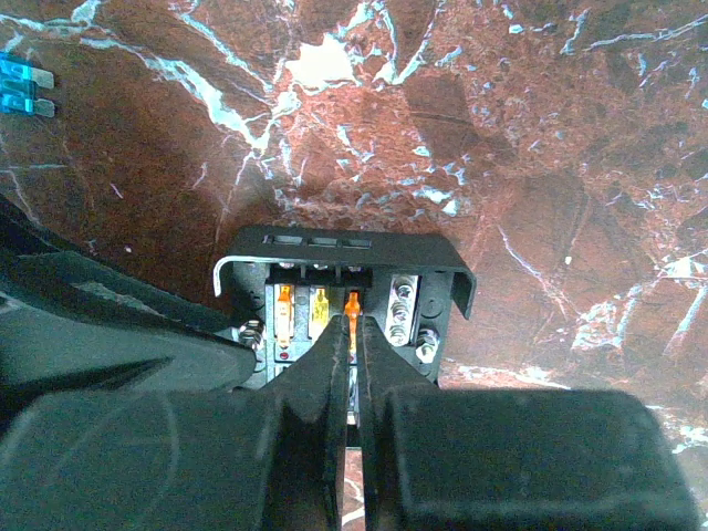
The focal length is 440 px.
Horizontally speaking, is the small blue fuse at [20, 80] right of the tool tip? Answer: Nope
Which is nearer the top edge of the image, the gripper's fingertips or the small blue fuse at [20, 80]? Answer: The small blue fuse at [20, 80]
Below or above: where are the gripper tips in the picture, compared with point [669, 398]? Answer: Above
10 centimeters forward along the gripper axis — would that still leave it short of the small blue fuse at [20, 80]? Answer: Nope
